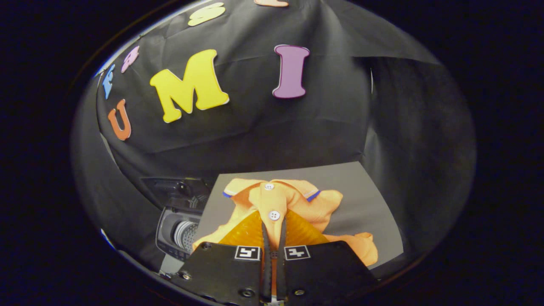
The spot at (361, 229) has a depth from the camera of 152 millimeters.
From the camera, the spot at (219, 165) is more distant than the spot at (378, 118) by 279 millimeters.
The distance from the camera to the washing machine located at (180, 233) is 352 millimeters.
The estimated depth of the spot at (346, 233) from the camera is 154 millimeters.
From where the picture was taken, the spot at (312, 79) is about 472 millimeters away.
